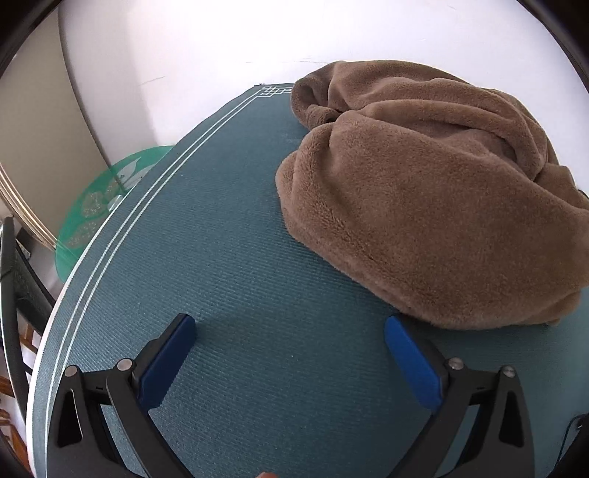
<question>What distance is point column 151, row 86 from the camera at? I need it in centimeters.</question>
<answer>Around 41.4 centimetres.</answer>
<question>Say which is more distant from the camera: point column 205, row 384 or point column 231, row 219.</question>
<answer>Point column 231, row 219.</answer>
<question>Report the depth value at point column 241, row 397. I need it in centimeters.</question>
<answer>Around 9.8 centimetres.</answer>
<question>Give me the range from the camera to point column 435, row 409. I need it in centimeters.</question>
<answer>Around 5.0 centimetres.</answer>
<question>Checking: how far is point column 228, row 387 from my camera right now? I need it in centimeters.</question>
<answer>Around 10.0 centimetres.</answer>
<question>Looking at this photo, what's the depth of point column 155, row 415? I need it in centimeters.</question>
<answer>Around 8.6 centimetres.</answer>
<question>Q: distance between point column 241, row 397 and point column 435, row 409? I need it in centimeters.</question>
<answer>Around 9.2 centimetres.</answer>
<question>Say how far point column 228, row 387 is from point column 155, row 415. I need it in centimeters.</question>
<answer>Around 5.4 centimetres.</answer>
